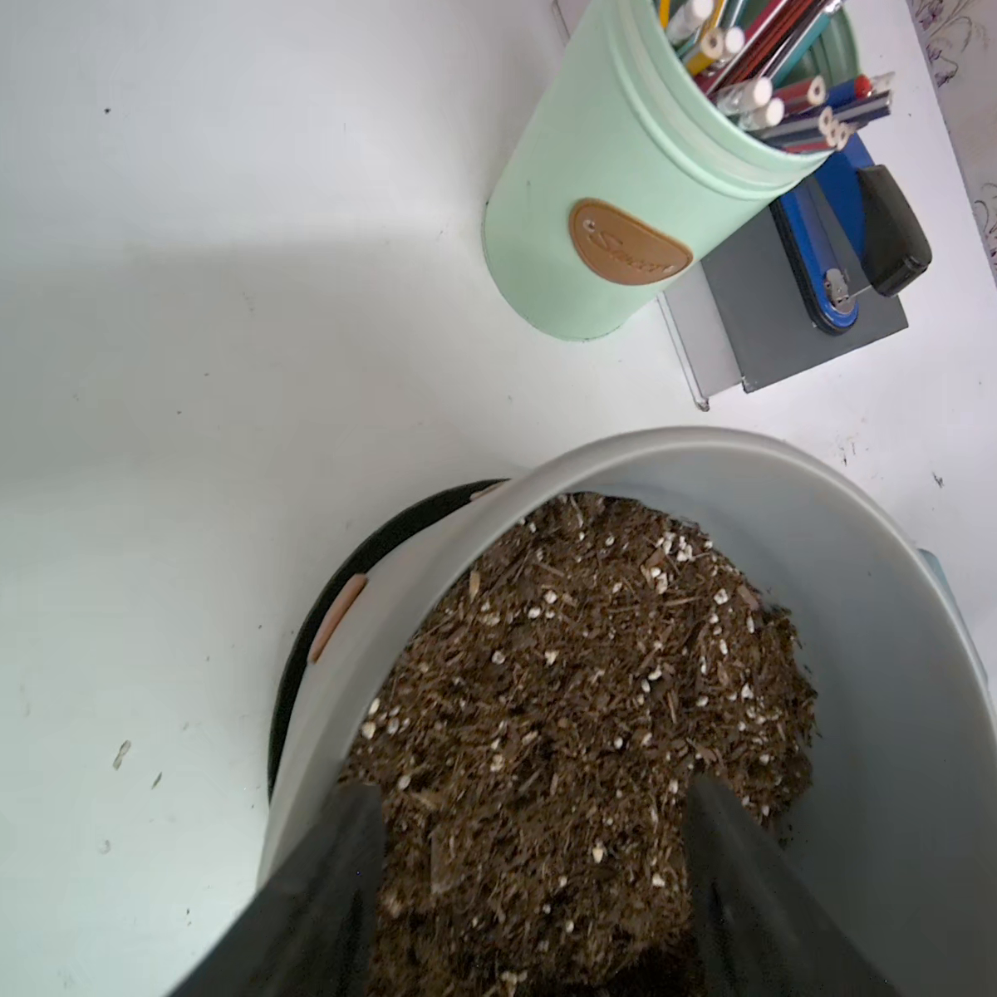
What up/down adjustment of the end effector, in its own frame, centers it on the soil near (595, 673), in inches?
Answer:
Down: 2.0 in
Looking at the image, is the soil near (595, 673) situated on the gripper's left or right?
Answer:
Right
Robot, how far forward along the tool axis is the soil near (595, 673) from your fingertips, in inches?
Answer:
3.3 in
